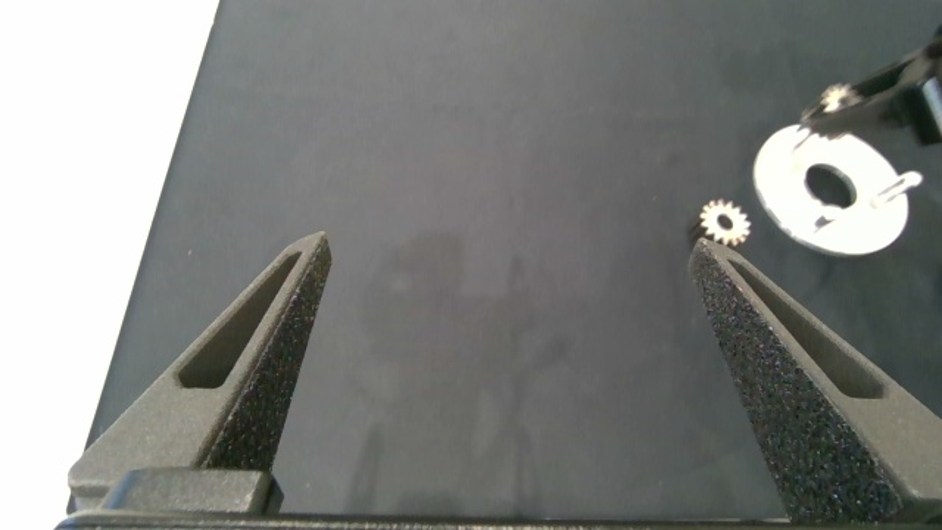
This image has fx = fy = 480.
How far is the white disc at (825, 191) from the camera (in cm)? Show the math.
True span ~ 14.4 cm
Endpoints: (753, 179), (907, 205)
Span in the image = sqrt((907 - 753)**2 + (205 - 179)**2) = 156 px
Depth = focal length * true span / span in the image = 480 * 14.4 / 156 = 44.3 cm
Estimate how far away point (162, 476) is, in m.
0.063
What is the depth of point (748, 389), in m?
0.100
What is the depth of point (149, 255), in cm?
37.8
